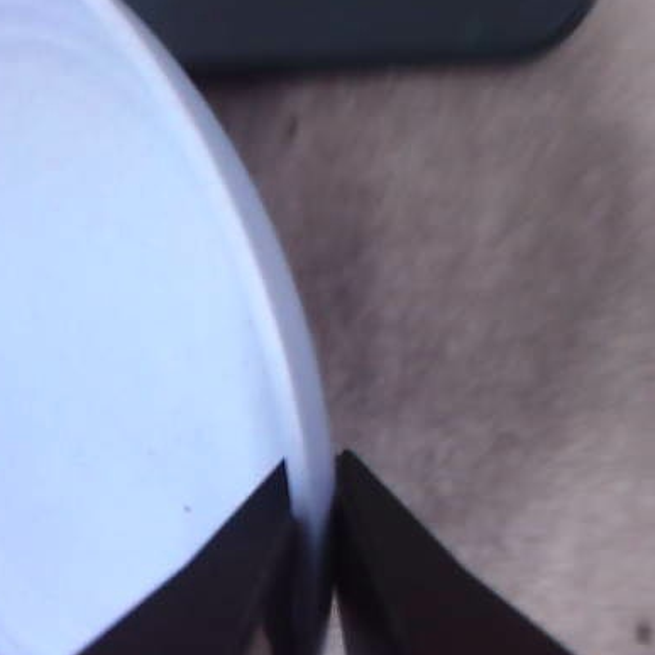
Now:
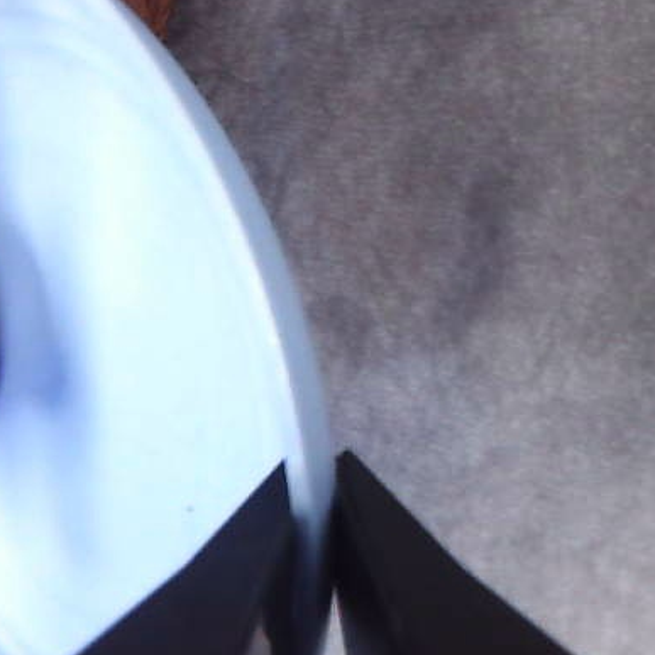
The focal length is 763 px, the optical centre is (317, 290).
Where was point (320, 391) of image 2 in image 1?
moved
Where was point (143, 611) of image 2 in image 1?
on the gripper
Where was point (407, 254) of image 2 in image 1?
hidden
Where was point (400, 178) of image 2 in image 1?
hidden
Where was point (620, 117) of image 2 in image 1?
hidden
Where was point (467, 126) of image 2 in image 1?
hidden
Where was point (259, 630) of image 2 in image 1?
on the gripper
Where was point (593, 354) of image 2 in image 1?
hidden
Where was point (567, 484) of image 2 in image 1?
out of view
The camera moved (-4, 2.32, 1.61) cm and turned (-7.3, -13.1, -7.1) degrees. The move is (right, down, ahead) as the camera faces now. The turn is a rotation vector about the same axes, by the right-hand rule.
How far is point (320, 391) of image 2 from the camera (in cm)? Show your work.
Match in image 1: it moved, so can't triangulate
Estimated depth ≈ 10.2 cm
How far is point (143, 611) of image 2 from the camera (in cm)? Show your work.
Match in image 1: it moves with the camera, so can't triangulate
Estimated depth ≈ 7.6 cm
